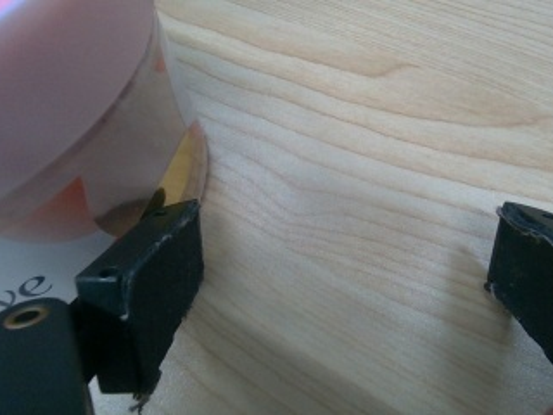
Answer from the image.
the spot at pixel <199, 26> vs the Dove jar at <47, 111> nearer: Dove jar at <47, 111>
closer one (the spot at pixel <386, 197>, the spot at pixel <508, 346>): spot at pixel <508, 346>
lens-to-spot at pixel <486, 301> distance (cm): 9.7
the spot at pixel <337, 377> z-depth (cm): 9.2
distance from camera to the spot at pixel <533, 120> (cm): 12.3
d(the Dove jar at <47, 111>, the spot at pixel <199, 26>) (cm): 11.1
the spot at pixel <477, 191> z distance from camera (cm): 11.2
